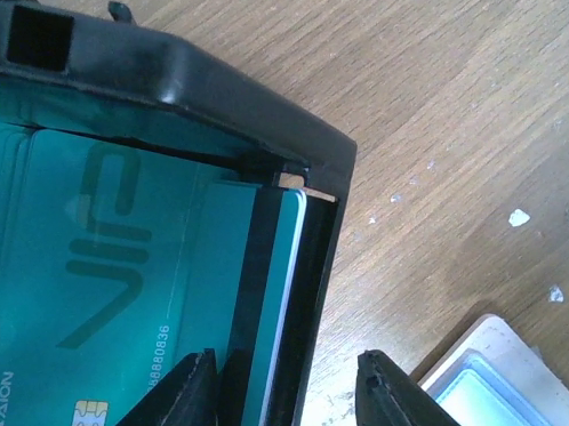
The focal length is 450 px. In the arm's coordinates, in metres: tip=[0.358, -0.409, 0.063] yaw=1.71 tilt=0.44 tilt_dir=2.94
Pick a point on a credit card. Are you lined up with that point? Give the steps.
Credit card: pixel (93, 284)
Where the gripper would land: (263, 322)
Offset right in the image ~ -0.046 m
Offset up in the image ~ 0.017 m
Image right, in the arm's axes = (cos(yaw), sin(yaw)) = (cos(1.71), sin(1.71)) = (-0.139, 0.990)
Image up, in the arm's axes = (-sin(yaw), cos(yaw)) = (-0.990, -0.139)
Move = offset right * image right + offset up * image up = -0.046 * (-0.139, 0.990) + 0.017 * (-0.990, -0.139) = (-0.010, -0.048) m
New position = tip + move = (0.358, -0.409) + (-0.010, -0.048) = (0.348, -0.457) m
Length of the move = sqrt((-0.010)**2 + (-0.048)**2) = 0.049 m
Lined up (within 0.02 m)? 0.049 >= 0.02, so no
